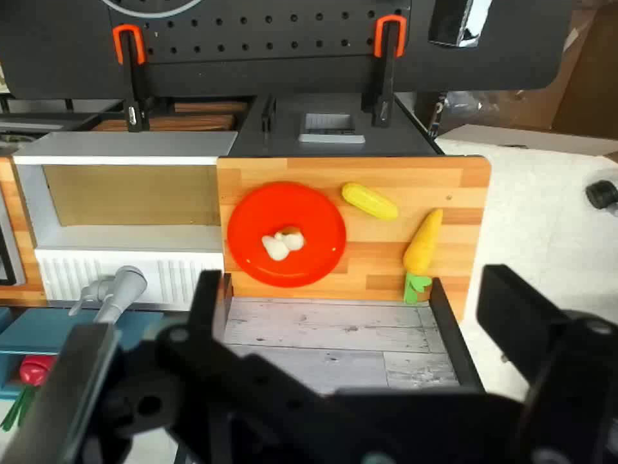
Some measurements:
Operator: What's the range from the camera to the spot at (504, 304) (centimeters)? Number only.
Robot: 14.3
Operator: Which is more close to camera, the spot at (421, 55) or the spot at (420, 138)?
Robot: spot at (421, 55)
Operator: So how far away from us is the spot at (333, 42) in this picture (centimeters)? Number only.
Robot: 53.9
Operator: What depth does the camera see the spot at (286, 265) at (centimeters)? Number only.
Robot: 75.6
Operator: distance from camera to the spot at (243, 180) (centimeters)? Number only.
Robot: 70.8
